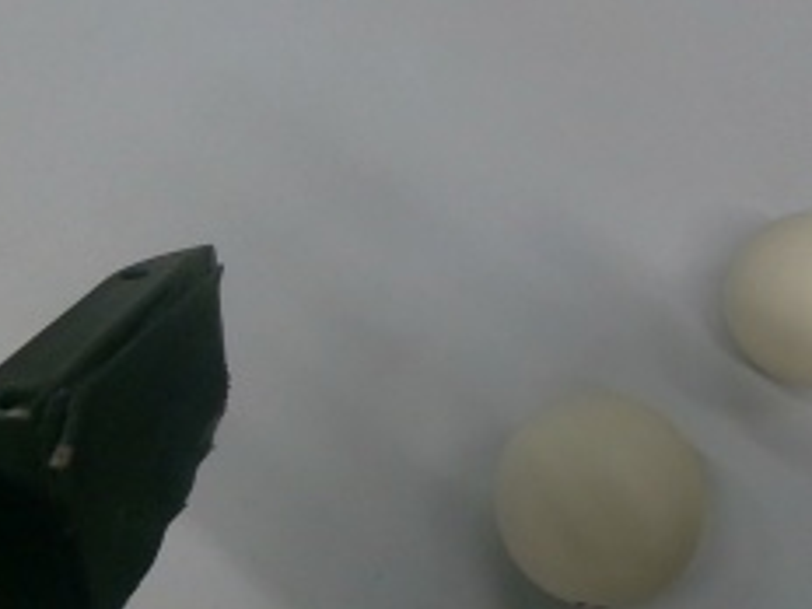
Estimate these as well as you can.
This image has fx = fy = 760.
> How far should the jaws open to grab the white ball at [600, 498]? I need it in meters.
0.039
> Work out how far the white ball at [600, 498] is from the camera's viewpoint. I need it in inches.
5.3
